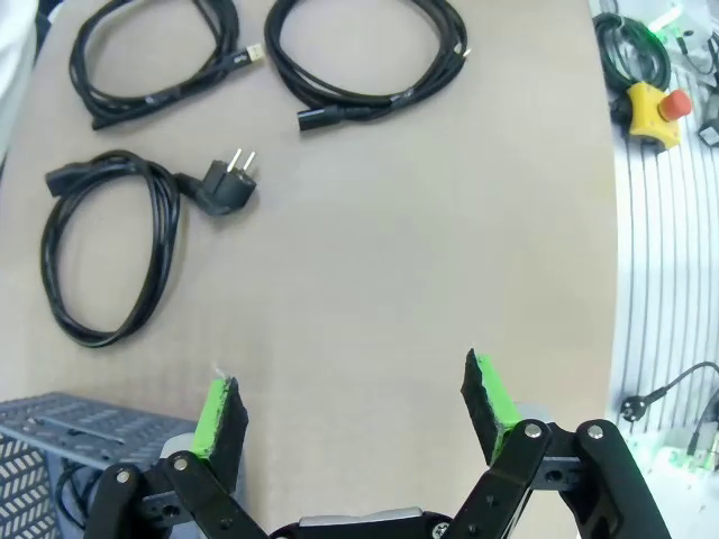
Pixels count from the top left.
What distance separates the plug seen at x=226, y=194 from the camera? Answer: Depth: 27.9 cm.
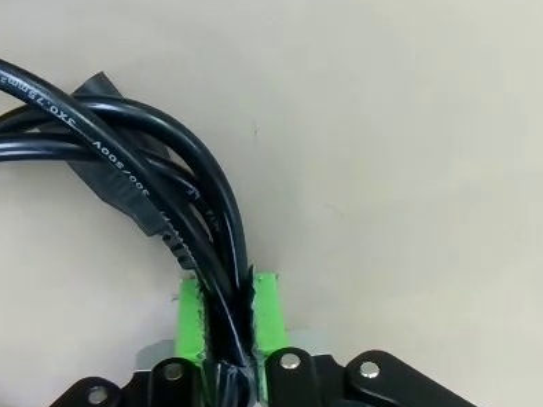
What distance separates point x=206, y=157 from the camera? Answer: Depth: 12.9 cm.
